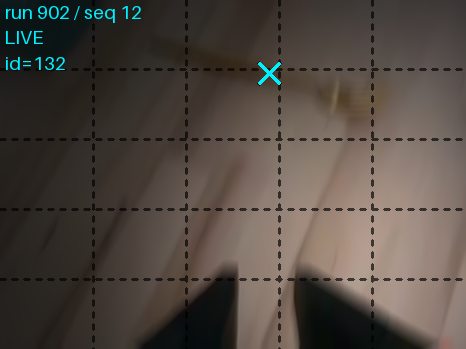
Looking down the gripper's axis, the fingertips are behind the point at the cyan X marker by 11.3 inches.
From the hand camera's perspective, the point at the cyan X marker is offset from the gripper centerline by 2.4 inches up.
